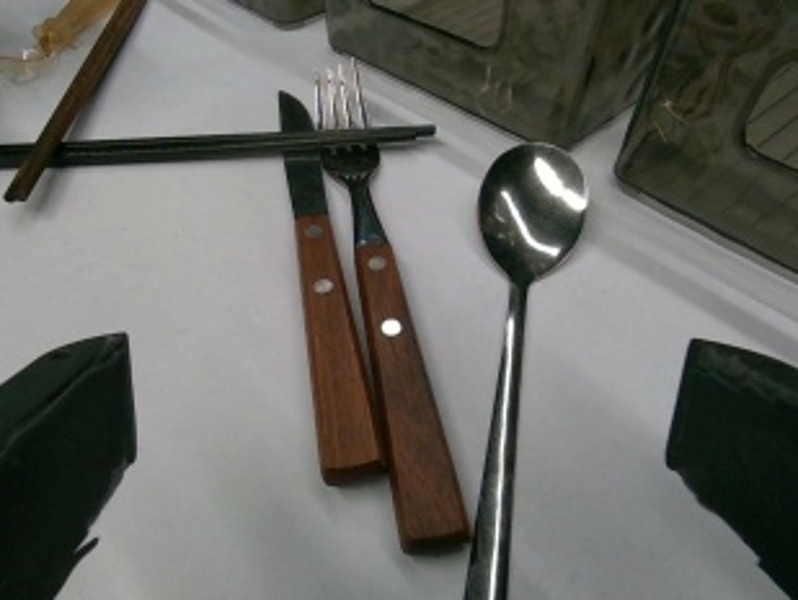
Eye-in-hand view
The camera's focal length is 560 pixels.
Query: Guess how far the fork seen at (432, 521) is from the lens.
A: 197 millimeters B: 81 millimeters C: 126 millimeters
Result: C
Query: In this picture, how far from the camera is the knife handle seen at (349, 433)?
A: 310 millimeters B: 141 millimeters C: 682 millimeters D: 1500 millimeters
Result: B
Query: Distance between the spoon seen at (530, 200) and the knife handle seen at (349, 433) please
A: 179 millimeters B: 100 millimeters C: 317 millimeters
Result: B
